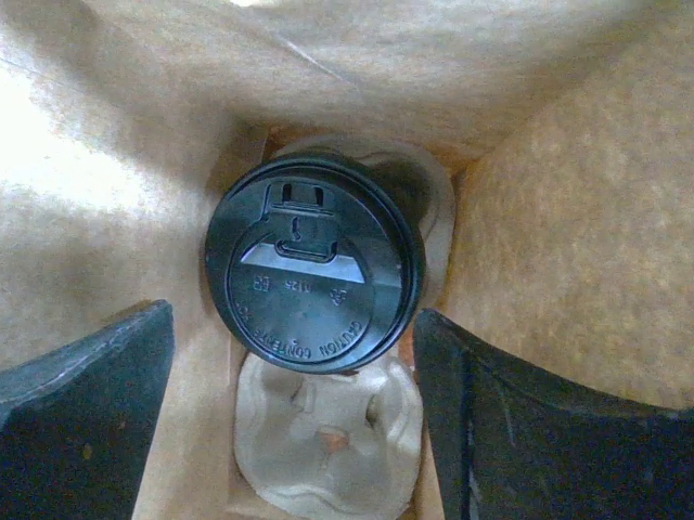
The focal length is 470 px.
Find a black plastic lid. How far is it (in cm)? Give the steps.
Location: (313, 259)
Edges: (242, 179), (384, 351)
Apparent size = sqrt((384 - 242)^2 + (351 - 179)^2) = 223 px
True size: about 9.0 cm
Distance from the camera = focal length * true size / apparent size = 470 * 9.0 / 223 = 19.0 cm
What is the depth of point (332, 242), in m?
0.18
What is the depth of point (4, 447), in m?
0.07
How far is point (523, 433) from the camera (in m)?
0.07
